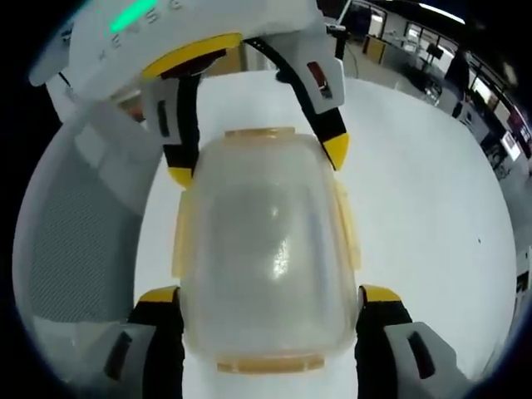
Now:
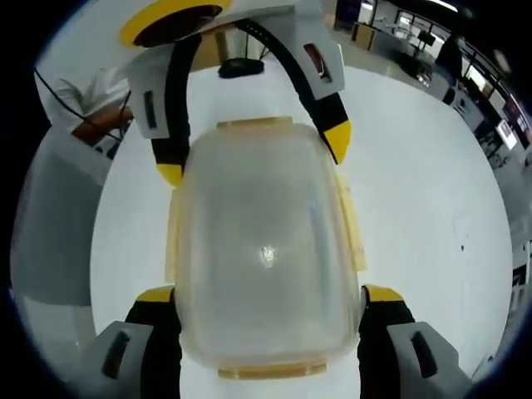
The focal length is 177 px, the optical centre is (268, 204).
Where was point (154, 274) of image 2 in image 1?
hidden
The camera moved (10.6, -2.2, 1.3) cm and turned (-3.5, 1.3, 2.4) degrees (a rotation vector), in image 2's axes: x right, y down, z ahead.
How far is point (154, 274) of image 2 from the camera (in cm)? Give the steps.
Match in image 1: hidden, so can't triangulate
Depth by eye ≈ 15.2 cm
